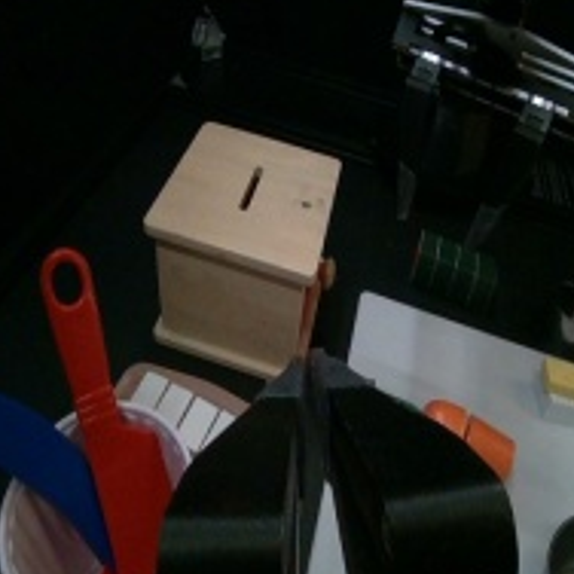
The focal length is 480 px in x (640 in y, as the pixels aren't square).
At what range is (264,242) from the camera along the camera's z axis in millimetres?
405

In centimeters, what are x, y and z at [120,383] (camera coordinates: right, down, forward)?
(-15.0, 6.5, 43.3)

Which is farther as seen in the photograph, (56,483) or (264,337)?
(264,337)

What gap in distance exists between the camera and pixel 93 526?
0.278m

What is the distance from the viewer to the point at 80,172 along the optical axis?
0.601 metres

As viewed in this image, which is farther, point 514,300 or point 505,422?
point 514,300

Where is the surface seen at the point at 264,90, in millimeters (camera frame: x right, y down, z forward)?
(-40, -262, 854)

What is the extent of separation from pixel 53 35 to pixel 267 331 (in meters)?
0.339

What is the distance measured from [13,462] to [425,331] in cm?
40.4

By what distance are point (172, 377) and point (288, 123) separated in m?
0.425

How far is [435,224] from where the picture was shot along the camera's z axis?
65.3 cm

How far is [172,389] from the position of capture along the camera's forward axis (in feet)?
1.296

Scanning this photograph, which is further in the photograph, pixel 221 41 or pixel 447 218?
pixel 221 41

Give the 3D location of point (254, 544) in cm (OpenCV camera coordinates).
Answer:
(-0.5, 2.8, 7.0)

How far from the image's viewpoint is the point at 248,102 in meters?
0.811

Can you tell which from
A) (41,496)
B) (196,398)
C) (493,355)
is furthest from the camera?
(493,355)

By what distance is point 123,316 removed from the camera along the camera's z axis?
49.2 cm

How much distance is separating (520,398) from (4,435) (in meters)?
0.447

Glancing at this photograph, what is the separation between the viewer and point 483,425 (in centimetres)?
40.8

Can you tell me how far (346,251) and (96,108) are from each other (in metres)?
0.347

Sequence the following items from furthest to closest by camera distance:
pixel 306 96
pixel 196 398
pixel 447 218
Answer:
pixel 306 96
pixel 447 218
pixel 196 398

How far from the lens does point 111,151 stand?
0.640m

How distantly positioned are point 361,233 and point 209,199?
9.87 inches
